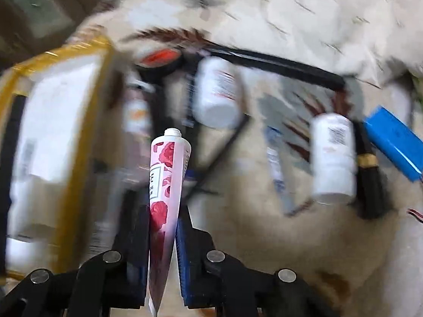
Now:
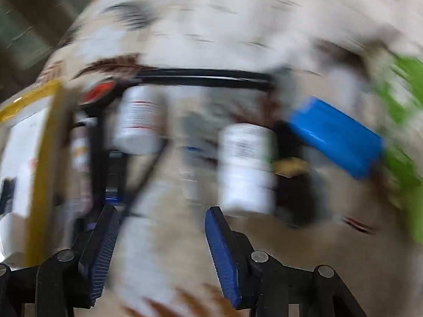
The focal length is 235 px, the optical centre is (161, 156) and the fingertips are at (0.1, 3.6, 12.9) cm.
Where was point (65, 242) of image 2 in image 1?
[109, 216]
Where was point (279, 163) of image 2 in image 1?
[359, 157]
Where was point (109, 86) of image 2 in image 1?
[173, 54]
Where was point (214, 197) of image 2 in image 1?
[297, 182]
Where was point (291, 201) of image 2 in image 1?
[366, 195]
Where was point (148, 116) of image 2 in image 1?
[232, 88]
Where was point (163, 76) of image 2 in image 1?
[238, 55]
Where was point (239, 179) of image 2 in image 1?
[334, 164]
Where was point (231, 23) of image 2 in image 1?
[311, 22]
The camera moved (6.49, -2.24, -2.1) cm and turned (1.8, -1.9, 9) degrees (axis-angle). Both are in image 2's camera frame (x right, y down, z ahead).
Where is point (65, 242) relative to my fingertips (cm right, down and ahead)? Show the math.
Same point in image 1: (109, 216)
Lens distortion: too large to triangulate
Estimated depth ≈ 19.7 cm
Right of the camera ≈ -9.0 cm
Down from the camera ≈ 8.1 cm
Offset = (right, down, depth) − fingertips = (-9.0, 8.1, 19.7) − (0.1, 3.6, 12.9) = (-9.1, 4.5, 6.8) cm
If I closed now, would that point be between the fingertips? no
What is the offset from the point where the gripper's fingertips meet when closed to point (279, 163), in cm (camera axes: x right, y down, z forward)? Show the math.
Same point in image 1: (359, 157)
Lens distortion: too large to triangulate
Estimated depth ≈ 13.5 cm
Right of the camera ≈ 7.5 cm
Down from the camera ≈ 0.5 cm
Offset = (right, down, depth) − fingertips = (7.5, 0.5, 13.5) − (0.1, 3.6, 12.9) = (7.4, -3.1, 0.6) cm
If I closed now, would that point be between the fingertips? no
